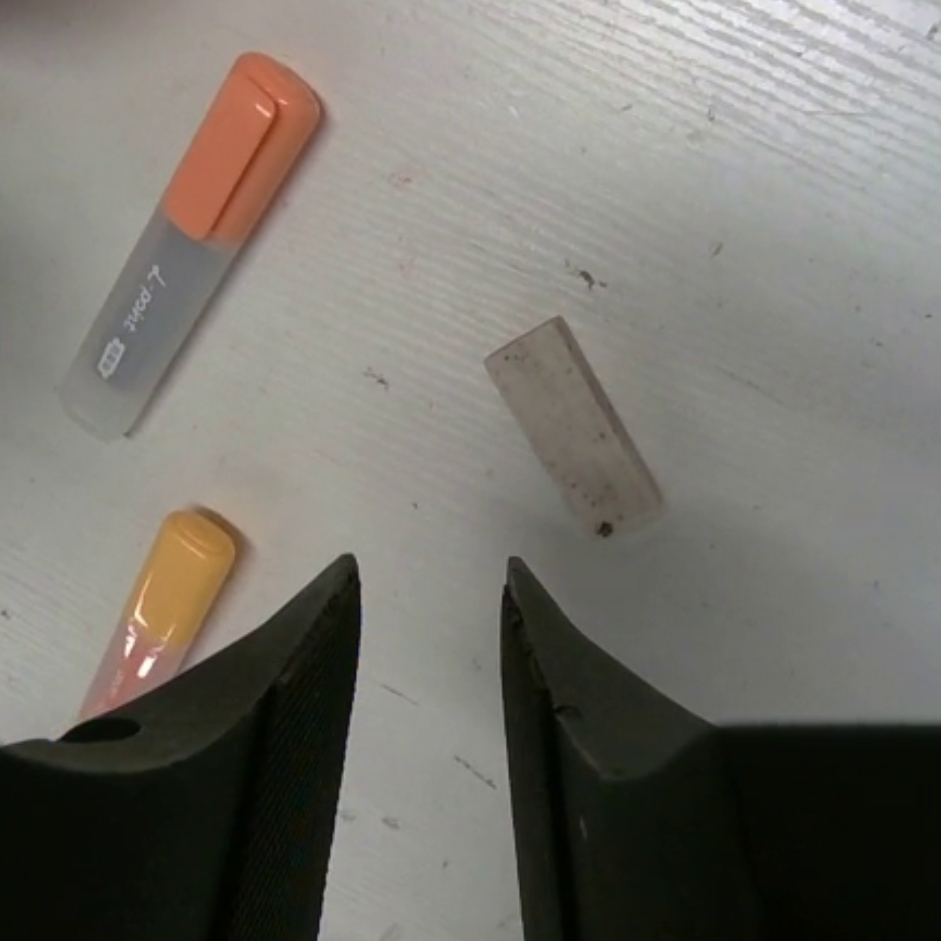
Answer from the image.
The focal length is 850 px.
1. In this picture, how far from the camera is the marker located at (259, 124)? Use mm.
198 millimeters
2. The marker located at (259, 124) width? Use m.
0.023 meters
